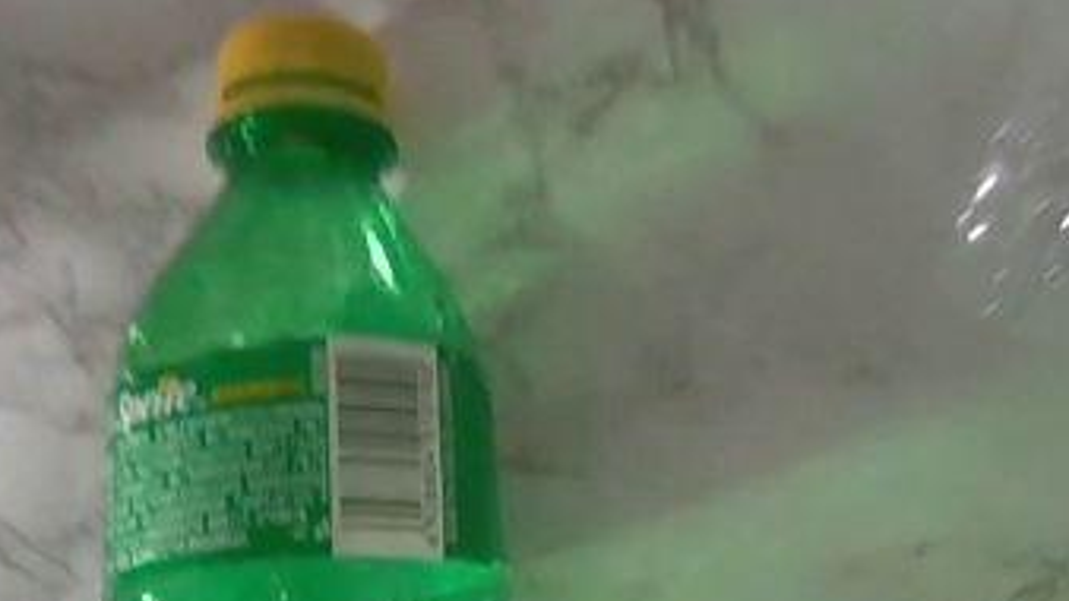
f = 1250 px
- If the length of the green label located at x=308, y=447 is found by multiplying the length of the black barcode located at x=384, y=377 by some factor, would a factor bigger than 1 be wrong?
- No
- If a list named the black barcode located at x=384, y=377 as the compact one and the green label located at x=308, y=447 as the bulky one, would the list contain an error?
- No
- If the camera pans right, does the green label located at x=308, y=447 leave the frame later or earlier than whatever is at the centre right now?
- Earlier
